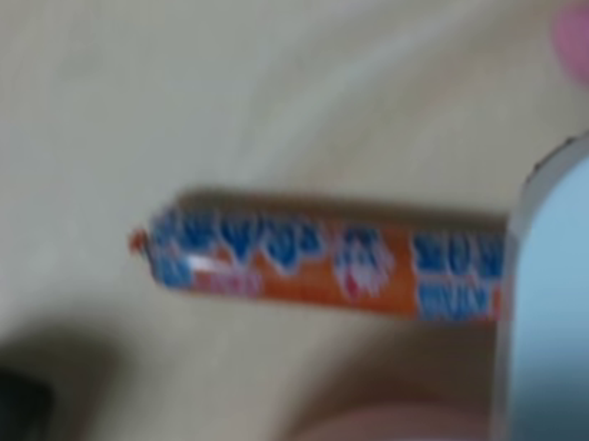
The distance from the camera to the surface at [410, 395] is 28.6 cm.
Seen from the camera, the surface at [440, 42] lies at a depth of 25.2 cm.
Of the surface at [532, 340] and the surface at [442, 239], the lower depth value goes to the surface at [532, 340].
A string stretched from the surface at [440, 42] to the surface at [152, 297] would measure 12.2 cm.
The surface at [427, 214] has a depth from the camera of 26.7 cm.
